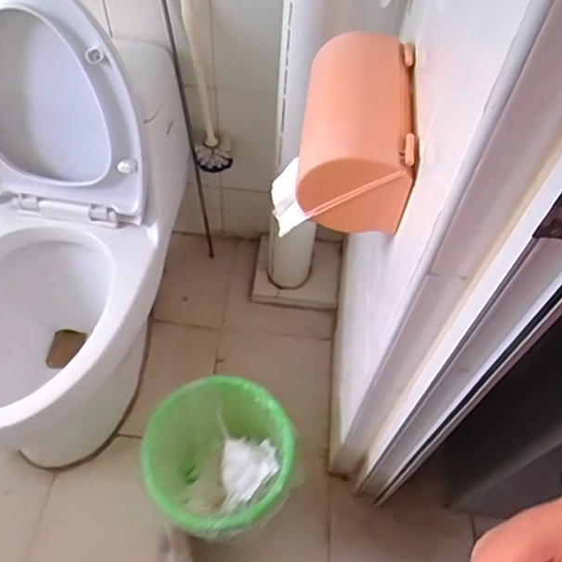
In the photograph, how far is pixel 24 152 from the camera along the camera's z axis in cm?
103.7

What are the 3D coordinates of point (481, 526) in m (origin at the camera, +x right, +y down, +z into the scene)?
(0.398, 0.488, 1.117)

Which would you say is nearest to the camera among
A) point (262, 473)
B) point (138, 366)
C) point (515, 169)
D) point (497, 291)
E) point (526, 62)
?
point (526, 62)

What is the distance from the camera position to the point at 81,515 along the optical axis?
3.805 feet

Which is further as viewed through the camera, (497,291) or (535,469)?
(535,469)

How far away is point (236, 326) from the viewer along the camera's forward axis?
4.604 feet

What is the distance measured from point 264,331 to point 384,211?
2.289ft

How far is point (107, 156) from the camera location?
3.299 feet

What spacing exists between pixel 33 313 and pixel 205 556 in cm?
59.3

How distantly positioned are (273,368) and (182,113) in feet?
1.981

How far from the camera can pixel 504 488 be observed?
3.654 ft

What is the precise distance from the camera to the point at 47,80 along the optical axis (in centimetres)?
93.9

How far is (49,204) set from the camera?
1.097 m

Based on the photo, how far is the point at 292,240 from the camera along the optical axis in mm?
1422

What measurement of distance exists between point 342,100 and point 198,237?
920mm

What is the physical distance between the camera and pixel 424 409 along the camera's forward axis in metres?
0.844

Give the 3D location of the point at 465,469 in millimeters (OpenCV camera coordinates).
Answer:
(371, 379, 1129)

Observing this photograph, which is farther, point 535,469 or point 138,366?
point 138,366

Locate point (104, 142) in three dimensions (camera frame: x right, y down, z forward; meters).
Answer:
(-0.314, -0.246, 0.991)

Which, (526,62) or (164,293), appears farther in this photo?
(164,293)

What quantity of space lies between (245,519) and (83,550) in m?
0.418

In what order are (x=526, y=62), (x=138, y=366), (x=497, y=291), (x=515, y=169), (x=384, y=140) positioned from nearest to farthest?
(x=526, y=62) → (x=515, y=169) → (x=497, y=291) → (x=384, y=140) → (x=138, y=366)

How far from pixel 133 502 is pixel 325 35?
1.007 metres
